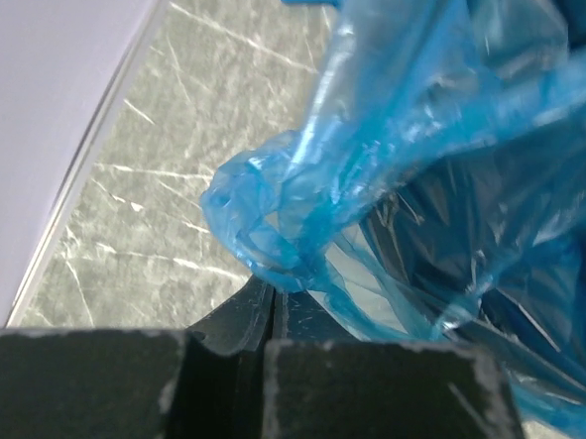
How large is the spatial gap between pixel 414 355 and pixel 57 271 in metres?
0.533

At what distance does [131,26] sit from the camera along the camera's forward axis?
0.542m

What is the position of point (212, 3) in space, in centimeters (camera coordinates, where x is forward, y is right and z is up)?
(50.8, -10.6, 28.4)

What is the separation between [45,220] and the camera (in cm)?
50.2

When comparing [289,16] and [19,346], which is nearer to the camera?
[19,346]

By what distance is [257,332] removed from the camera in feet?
0.263

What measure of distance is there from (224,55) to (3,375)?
0.501m

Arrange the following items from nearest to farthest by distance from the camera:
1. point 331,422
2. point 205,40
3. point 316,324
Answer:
point 331,422, point 316,324, point 205,40

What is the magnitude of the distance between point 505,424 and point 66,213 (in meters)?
0.552

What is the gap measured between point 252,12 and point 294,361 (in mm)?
530

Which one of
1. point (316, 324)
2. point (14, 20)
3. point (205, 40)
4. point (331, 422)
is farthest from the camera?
point (205, 40)

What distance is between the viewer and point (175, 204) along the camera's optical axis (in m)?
0.446

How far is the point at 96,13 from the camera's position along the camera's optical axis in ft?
1.597

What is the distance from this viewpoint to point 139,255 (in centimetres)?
44.3

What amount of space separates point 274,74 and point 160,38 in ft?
0.612

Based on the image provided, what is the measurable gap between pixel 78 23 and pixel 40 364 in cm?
55.7

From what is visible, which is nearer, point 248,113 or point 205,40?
point 248,113

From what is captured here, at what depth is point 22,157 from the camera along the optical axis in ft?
1.507

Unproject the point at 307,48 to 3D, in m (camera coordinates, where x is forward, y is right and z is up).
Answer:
(0.448, 0.017, 0.198)

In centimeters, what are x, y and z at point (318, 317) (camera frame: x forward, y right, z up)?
(8.9, 0.6, -2.3)

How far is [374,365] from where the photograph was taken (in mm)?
33

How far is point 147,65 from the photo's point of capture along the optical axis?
1.686ft
